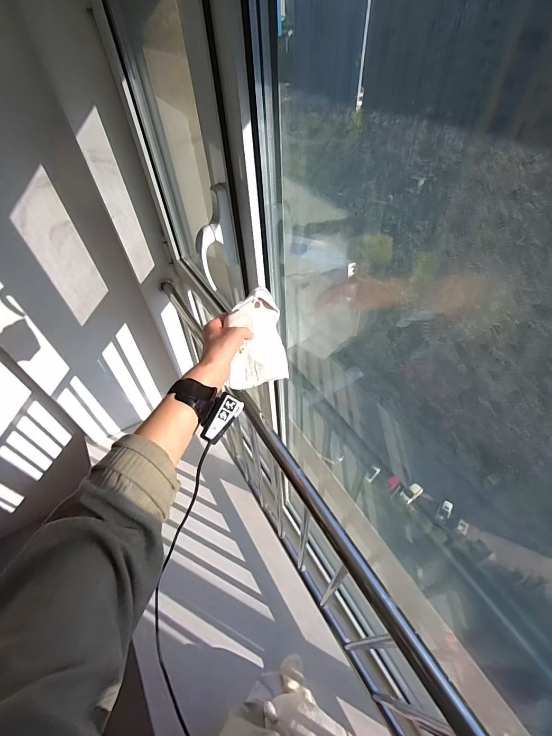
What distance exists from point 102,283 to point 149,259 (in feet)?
0.853

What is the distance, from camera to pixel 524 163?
0.694ft

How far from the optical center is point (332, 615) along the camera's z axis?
3.530ft

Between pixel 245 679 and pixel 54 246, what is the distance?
157.3 centimetres

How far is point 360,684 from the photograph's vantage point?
103.7 centimetres

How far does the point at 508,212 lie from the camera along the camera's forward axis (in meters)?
0.231

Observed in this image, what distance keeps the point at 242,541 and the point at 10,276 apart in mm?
1296

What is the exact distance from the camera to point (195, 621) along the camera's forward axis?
1.149 meters

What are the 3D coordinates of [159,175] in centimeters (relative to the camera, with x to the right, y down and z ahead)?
(-31.1, -51.4, 86.1)

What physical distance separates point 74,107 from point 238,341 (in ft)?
2.528

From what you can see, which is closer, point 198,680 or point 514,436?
point 514,436

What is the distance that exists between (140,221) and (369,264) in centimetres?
76.4

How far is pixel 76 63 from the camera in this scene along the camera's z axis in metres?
0.718

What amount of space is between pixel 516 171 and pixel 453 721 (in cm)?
66.2

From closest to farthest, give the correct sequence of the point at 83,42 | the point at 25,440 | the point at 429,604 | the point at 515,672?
1. the point at 83,42
2. the point at 515,672
3. the point at 429,604
4. the point at 25,440

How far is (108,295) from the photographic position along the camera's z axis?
124.2cm

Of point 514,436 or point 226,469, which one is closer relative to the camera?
point 514,436

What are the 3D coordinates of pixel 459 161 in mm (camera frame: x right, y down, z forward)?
(139, -156, 244)

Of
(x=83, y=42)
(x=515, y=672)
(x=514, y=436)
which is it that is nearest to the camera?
(x=514, y=436)

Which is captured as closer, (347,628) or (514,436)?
(514,436)

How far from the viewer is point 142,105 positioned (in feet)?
2.463

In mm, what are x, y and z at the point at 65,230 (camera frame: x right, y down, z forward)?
(-678, -443, 1040)

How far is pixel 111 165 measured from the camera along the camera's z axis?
86.6cm
